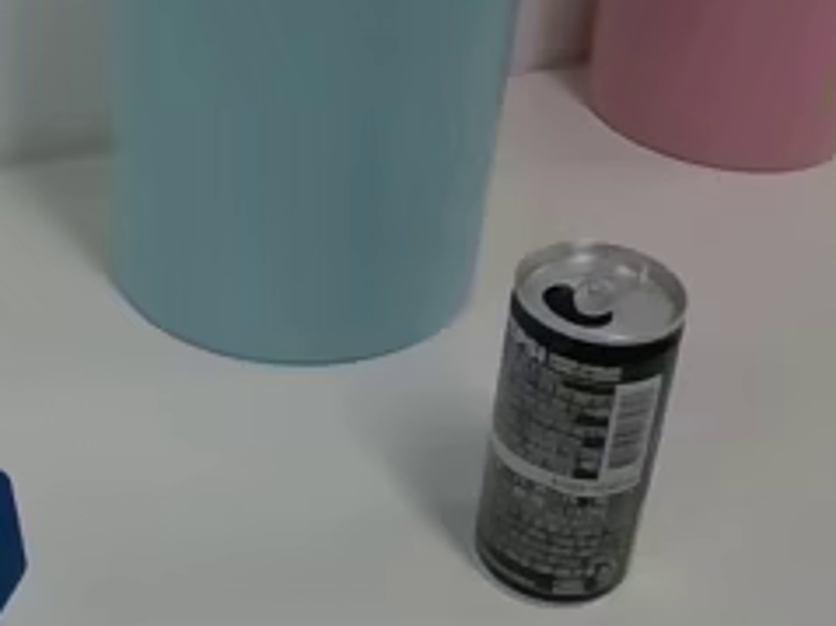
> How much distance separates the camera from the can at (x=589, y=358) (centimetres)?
~39.1 cm
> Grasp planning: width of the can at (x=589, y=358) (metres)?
~0.049 m
